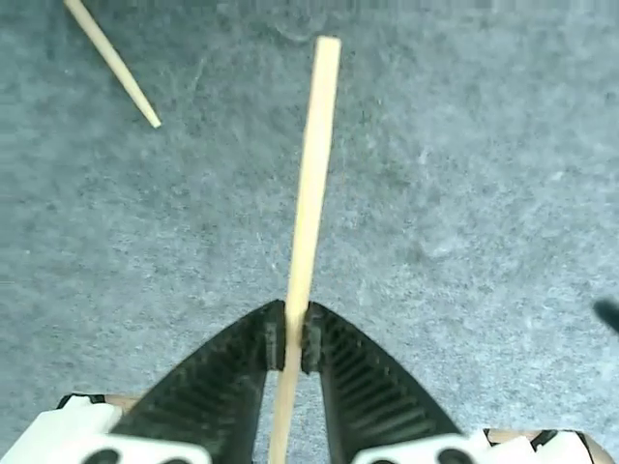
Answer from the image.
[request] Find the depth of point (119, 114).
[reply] 19.2 cm.
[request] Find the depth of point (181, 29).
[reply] 17.8 cm.
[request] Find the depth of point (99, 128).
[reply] 19.5 cm.
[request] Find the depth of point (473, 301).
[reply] 22.4 cm.
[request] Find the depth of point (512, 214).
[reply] 20.6 cm.
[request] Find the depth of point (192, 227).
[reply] 21.2 cm.
